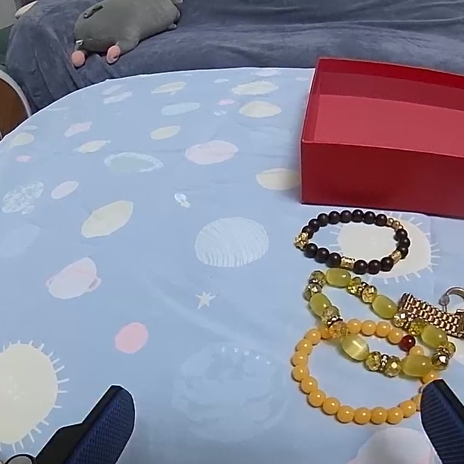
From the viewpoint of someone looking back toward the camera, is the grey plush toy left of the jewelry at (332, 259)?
no
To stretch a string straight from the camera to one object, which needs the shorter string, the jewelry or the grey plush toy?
the jewelry
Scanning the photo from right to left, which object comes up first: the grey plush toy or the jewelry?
the jewelry
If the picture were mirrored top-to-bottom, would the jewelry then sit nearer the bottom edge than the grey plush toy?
no
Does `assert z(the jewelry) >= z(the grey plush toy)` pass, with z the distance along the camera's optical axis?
no
